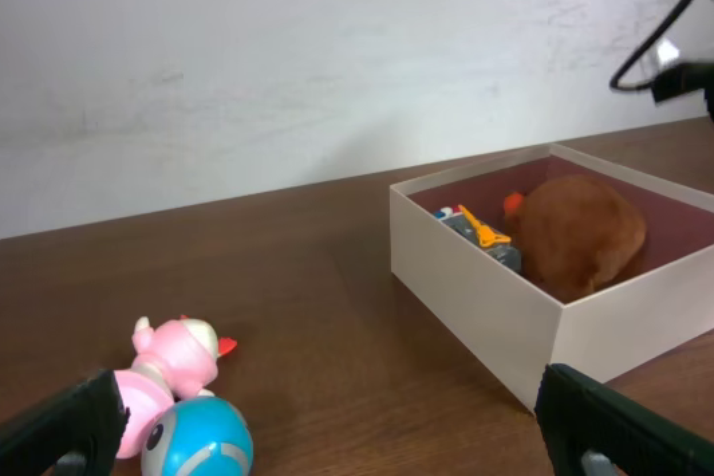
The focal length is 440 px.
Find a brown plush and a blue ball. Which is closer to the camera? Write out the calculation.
Brown plush: pixel (576, 228), depth ≈ 33.4 cm
Blue ball: pixel (197, 443), depth ≈ 22.0 cm
Comparison: 22.0 < 33.4
Closer: blue ball
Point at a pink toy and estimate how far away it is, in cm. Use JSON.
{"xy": [180, 349], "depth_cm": 30.4}
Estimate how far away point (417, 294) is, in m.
0.39
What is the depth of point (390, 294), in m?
0.40
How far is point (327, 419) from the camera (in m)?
0.29
